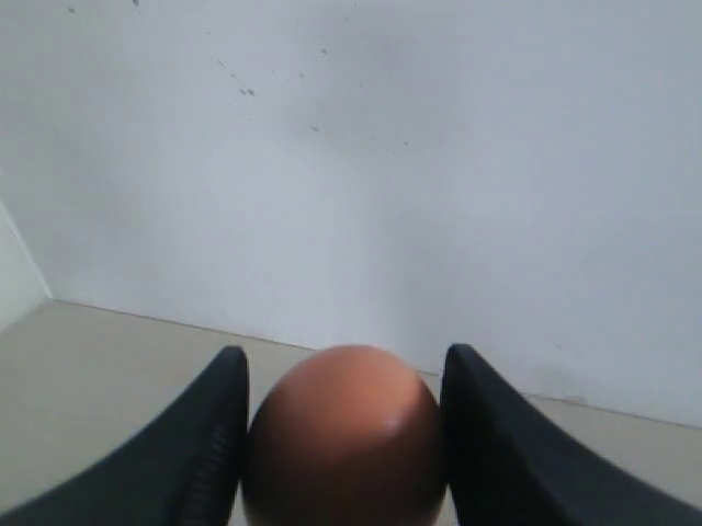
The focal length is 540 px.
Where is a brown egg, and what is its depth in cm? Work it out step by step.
Position in the image: (347, 444)
Endpoints: (249, 435), (441, 435)
Size in the image = 441 - 249 = 192 px
Actual size ~ 3.7 cm
Distance = focal length * actual size / size in the image = 540 * 3.7 / 192 = 10.4 cm
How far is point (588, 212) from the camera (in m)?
0.43
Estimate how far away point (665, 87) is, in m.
0.36
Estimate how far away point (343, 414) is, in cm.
9.8
